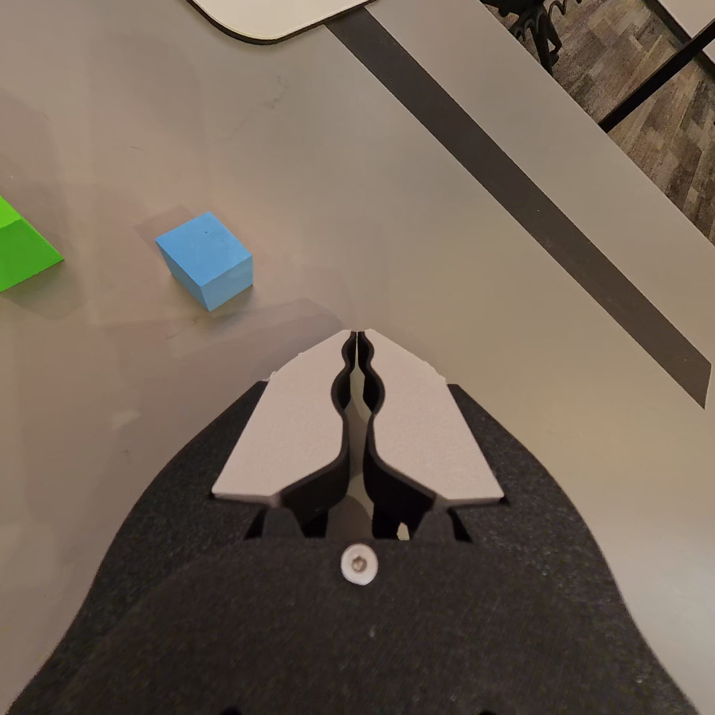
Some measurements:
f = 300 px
Question: Identify the one closer to the camera: the spot at pixel (45, 631) or the spot at pixel (598, 43). Answer in a sentence.
Answer: The spot at pixel (45, 631) is nearer.

Question: How far does the camera sit from the spot at pixel (580, 257)? Tell me briefly.
Answer: Depth: 23.4 cm.

Question: I'd like to know the distance between the spot at pixel (598, 43) and the spot at pixel (686, 123). Answer in a sentence.
Answer: It's about 89.1 cm.

